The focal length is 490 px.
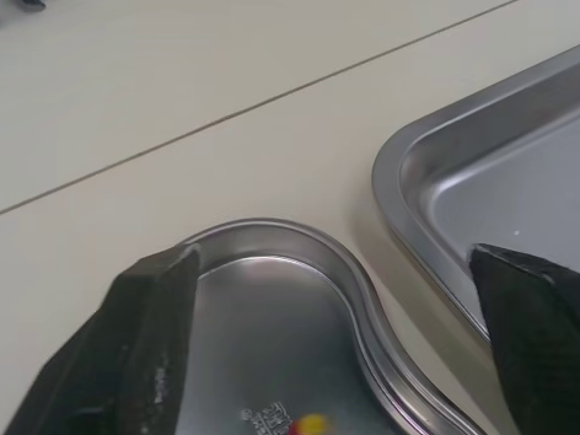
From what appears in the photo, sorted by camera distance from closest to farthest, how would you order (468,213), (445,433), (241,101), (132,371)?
(132,371) → (445,433) → (468,213) → (241,101)

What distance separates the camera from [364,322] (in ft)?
0.575

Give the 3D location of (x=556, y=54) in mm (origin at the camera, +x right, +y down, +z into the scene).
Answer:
(142, -87, 255)

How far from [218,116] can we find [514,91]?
158 mm

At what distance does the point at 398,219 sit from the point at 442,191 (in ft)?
0.161

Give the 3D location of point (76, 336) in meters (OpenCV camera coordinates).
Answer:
(-0.030, 0.017, 0.069)

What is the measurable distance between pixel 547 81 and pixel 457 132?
0.062 metres

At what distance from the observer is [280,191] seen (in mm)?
236

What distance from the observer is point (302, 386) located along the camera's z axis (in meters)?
0.176

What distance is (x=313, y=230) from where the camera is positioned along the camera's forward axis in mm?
197

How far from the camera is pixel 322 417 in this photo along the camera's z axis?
16.9cm

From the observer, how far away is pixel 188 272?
0.321ft

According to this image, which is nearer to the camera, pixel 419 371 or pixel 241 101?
pixel 419 371

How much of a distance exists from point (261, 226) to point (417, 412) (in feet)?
0.299

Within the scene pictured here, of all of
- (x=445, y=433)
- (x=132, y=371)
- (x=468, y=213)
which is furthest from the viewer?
(x=468, y=213)

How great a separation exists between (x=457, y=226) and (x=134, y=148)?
0.175m

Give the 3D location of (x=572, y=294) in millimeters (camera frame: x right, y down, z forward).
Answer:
(42, 11, 71)

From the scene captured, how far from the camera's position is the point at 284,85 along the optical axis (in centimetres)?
28.9

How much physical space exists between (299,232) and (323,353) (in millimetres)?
48

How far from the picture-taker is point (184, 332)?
93mm

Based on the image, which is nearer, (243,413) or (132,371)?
(132,371)

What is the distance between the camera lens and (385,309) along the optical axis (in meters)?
0.189
